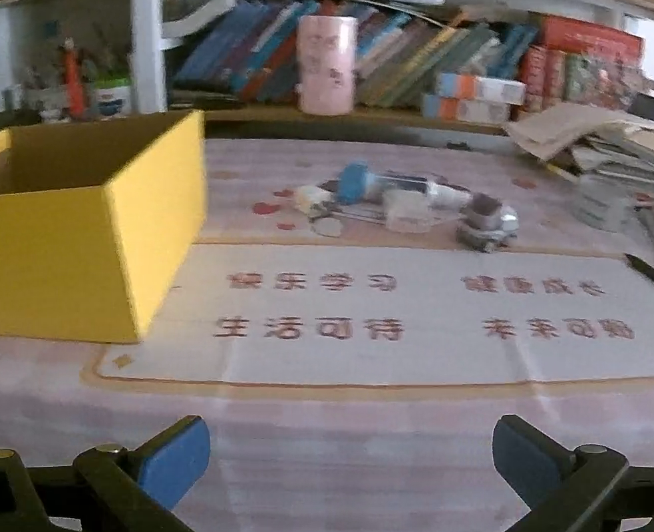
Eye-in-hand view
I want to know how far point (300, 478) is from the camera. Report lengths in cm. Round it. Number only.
29
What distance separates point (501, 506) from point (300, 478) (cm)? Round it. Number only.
14
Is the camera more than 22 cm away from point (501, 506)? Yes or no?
Yes.
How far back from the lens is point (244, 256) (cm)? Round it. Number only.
44
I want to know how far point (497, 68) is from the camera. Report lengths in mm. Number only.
781
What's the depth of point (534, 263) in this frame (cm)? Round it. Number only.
44
